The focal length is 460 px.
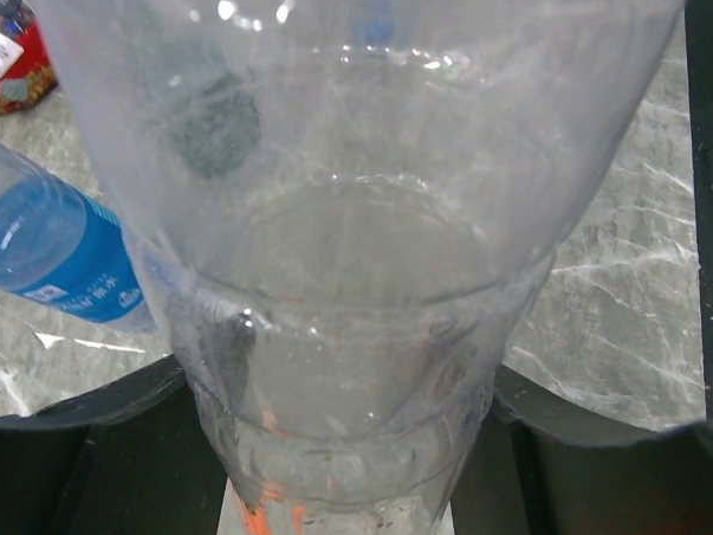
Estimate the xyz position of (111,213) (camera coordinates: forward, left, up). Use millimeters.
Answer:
(253, 134, 29)

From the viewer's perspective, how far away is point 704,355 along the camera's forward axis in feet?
0.769

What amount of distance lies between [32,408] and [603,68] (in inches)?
18.00

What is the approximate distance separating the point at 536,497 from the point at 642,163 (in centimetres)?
27.2

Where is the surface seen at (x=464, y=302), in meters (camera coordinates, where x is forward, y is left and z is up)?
(0.260, -0.061, -0.020)

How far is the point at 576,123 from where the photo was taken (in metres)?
0.301

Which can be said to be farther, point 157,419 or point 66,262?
point 66,262

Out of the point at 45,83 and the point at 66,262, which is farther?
the point at 45,83

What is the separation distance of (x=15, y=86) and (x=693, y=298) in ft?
1.768

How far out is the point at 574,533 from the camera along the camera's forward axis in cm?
5.9

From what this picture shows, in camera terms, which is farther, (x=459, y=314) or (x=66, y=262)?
(x=459, y=314)

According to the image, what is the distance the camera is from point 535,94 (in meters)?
0.308

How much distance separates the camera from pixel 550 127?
0.301 m

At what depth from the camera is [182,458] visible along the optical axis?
0.097 meters

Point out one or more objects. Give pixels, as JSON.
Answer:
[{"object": "clear plastic bottle", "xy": [341, 260]}]

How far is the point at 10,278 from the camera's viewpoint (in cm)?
21.2

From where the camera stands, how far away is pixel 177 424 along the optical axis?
95 millimetres

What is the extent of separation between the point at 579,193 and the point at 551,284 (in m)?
0.066
